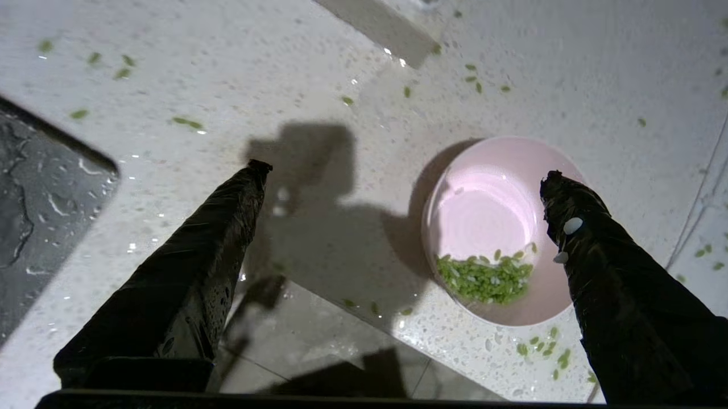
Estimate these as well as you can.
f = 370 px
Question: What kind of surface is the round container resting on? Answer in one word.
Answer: Countertop

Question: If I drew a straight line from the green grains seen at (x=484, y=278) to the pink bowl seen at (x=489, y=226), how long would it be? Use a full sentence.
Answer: A string stretched from the green grains seen at (x=484, y=278) to the pink bowl seen at (x=489, y=226) would measure 4.3 cm.

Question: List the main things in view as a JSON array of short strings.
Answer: ["pink bowl", "small green pieces", "speckled countertop", "wet dark surface", "black gripper fingers", "tiled floor"]

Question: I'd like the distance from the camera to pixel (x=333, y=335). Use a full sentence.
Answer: The depth of pixel (x=333, y=335) is 26.6 cm.

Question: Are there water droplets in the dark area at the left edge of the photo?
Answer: Yes, there are.

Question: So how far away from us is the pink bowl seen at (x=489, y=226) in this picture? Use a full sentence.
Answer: The estimated depth of the pink bowl seen at (x=489, y=226) from the camera is 30.4 cm.

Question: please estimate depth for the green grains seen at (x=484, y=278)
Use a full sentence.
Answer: The green grains seen at (x=484, y=278) lies at roughly 29.1 cm from the camera.

